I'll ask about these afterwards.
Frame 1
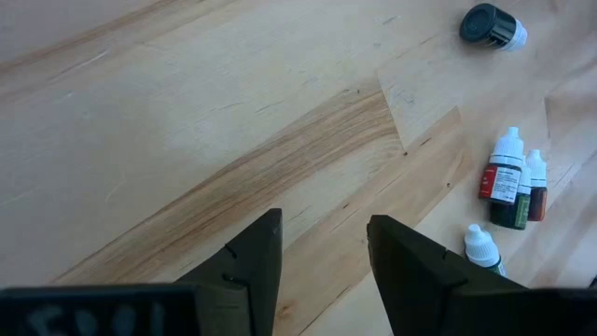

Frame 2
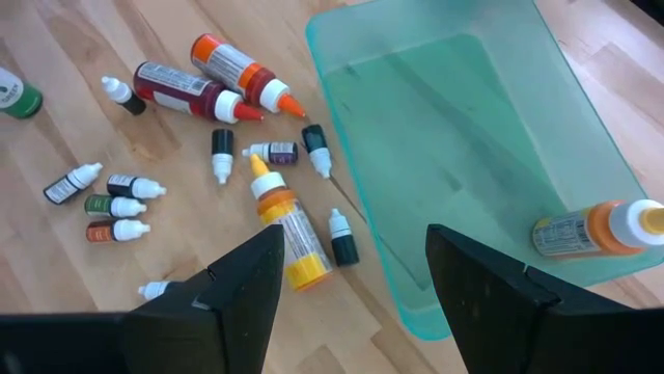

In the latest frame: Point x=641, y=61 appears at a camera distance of 326 mm.
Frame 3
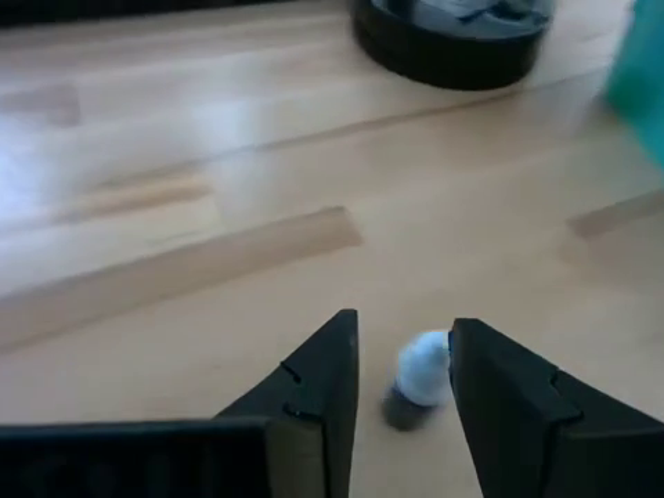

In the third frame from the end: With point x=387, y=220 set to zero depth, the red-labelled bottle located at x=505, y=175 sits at 82 mm.
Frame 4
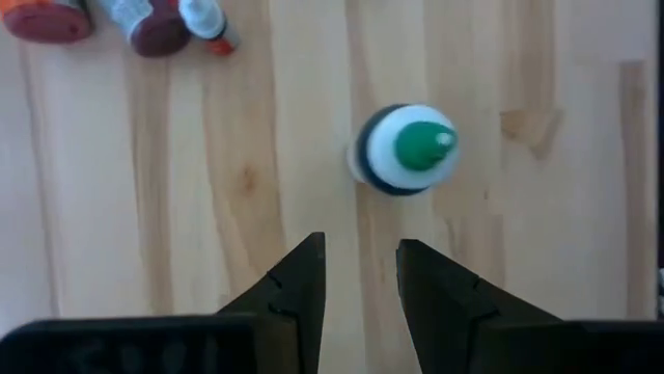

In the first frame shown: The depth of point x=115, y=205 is 95 mm.
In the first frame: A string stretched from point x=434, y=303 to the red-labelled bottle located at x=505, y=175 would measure 150 mm.
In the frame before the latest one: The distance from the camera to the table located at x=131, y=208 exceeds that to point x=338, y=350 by 115 mm.
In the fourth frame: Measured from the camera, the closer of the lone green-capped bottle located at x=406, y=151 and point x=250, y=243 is the lone green-capped bottle located at x=406, y=151.
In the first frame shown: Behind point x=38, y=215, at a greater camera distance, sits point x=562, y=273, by 188 mm.
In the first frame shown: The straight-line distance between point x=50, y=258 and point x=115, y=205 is 22 mm.
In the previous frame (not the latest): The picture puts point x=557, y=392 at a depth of 65 mm.
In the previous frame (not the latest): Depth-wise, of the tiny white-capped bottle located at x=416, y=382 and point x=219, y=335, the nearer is the tiny white-capped bottle located at x=416, y=382.
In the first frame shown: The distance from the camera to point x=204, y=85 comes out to 104 mm.
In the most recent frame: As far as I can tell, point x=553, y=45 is 198 mm from the camera.
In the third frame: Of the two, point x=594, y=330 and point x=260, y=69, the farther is point x=260, y=69.
